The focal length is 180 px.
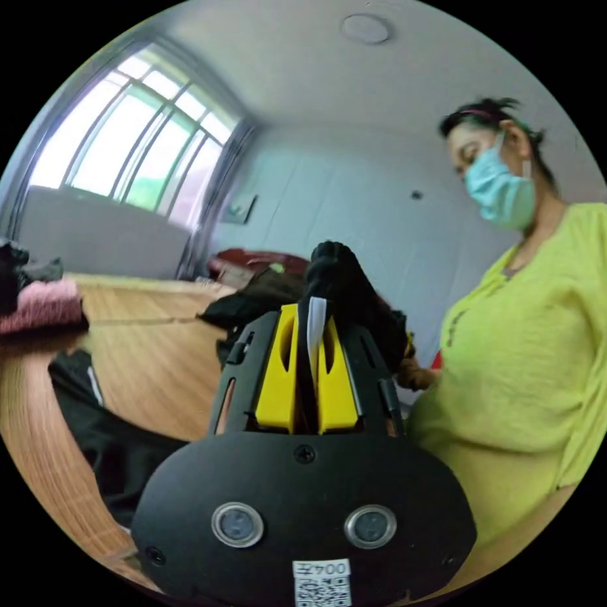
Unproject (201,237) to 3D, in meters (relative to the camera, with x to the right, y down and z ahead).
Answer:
(-1.618, -1.059, 2.572)

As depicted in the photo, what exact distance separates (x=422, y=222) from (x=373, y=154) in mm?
1154

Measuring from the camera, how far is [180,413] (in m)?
0.366

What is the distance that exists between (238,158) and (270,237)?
5.701ft

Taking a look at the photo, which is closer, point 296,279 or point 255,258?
point 296,279

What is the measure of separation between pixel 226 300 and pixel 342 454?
128.0 cm

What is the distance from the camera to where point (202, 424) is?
0.363 metres

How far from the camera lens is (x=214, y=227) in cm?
268.3

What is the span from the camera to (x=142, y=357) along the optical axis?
488 mm

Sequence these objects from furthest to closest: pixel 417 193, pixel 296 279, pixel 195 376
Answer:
pixel 417 193, pixel 296 279, pixel 195 376

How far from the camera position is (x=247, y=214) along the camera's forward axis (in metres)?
2.482

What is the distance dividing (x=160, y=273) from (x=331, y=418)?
2981 millimetres

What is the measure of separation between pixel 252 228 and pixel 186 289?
4.217 feet

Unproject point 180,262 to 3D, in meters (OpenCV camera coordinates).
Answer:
(-1.888, -0.636, 2.435)

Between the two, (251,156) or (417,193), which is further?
(251,156)

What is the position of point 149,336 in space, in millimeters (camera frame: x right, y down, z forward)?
(-674, 138, 636)

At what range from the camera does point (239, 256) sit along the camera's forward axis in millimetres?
2448

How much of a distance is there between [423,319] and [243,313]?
182.8cm

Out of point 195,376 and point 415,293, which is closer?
point 195,376

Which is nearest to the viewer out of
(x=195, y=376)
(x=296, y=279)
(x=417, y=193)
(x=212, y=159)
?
(x=195, y=376)

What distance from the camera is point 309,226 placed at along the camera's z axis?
219.4cm

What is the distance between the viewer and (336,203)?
6.812 ft

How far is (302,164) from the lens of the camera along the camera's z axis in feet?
7.261
